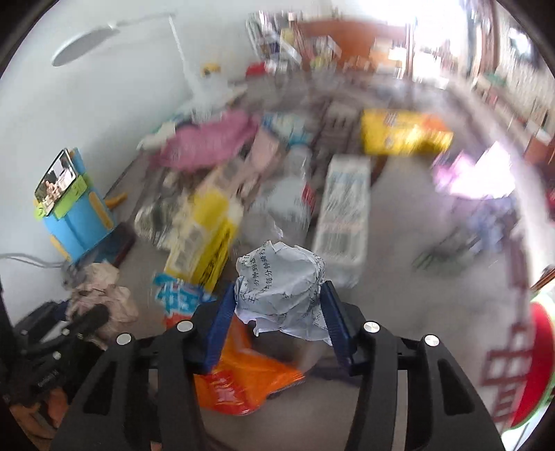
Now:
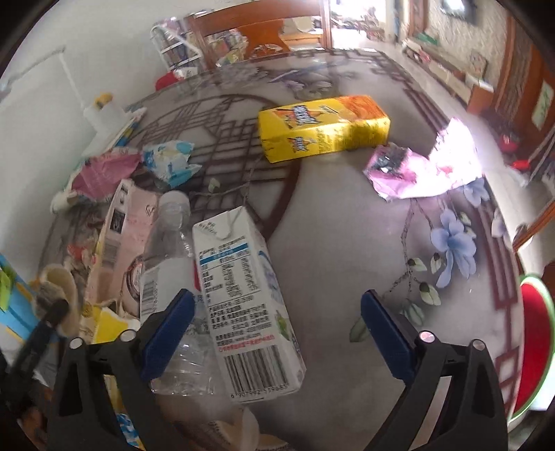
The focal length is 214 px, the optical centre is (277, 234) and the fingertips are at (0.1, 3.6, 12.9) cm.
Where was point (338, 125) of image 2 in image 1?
[416, 135]
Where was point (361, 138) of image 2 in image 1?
[429, 149]
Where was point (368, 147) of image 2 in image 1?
[432, 156]
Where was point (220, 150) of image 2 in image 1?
[327, 130]
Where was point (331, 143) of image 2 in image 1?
[409, 146]
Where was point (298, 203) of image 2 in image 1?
[383, 179]
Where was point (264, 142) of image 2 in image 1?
[367, 130]
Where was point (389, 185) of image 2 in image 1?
[444, 179]
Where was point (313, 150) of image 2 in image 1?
[396, 148]
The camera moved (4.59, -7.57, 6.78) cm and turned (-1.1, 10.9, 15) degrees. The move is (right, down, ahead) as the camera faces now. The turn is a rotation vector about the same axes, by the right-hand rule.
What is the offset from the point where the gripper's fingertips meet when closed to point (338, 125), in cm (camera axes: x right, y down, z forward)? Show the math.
Same point in image 1: (416, 135)
Lens distortion: too large to triangulate
Depth by eye ≈ 18.1 cm
Right of the camera ≈ 5.9 cm
Down from the camera ≈ -10.4 cm
From the fingertips = (right, down, depth) − fingertips = (5.9, -10.4, 18.1) − (0.1, 3.6, 12.9) = (5.8, -14.0, 5.2) cm
Is that point where the fingertips would close? no
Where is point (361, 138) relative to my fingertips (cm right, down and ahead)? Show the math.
Same point in image 1: (429, 149)
Lens distortion: too large to triangulate
Depth by eye ≈ 19.2 cm
Right of the camera ≈ 8.6 cm
Down from the camera ≈ -9.8 cm
From the fingertips = (right, down, depth) − fingertips = (8.6, -9.8, 19.2) − (0.1, 3.6, 12.9) = (8.5, -13.4, 6.3) cm
Is that point where the fingertips would close? no
